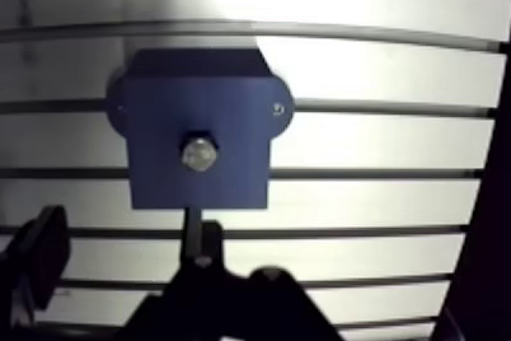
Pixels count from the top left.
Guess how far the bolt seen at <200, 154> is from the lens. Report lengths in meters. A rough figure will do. 0.24
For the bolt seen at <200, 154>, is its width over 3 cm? no
